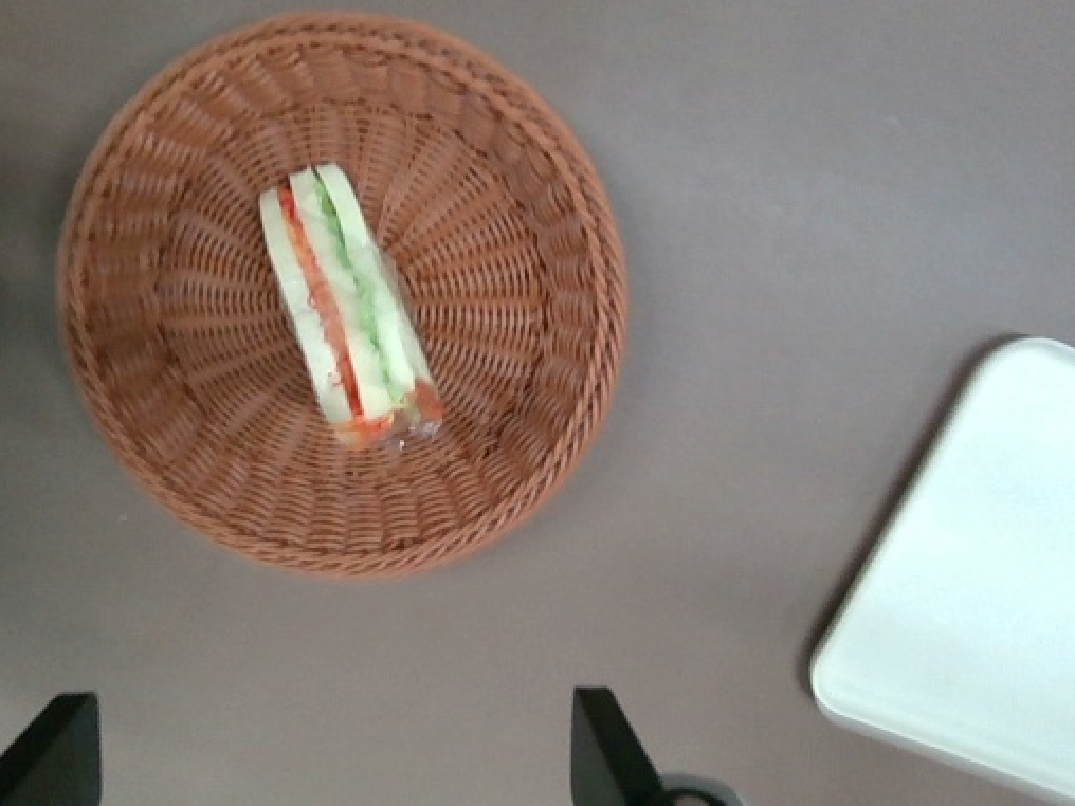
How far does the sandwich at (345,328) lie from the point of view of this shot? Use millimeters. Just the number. 372
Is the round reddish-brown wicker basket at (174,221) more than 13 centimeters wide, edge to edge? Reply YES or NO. YES
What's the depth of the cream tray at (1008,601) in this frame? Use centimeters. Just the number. 51.1
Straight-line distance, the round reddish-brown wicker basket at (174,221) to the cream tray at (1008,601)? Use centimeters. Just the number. 55.4
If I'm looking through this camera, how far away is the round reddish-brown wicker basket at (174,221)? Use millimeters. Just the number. 452
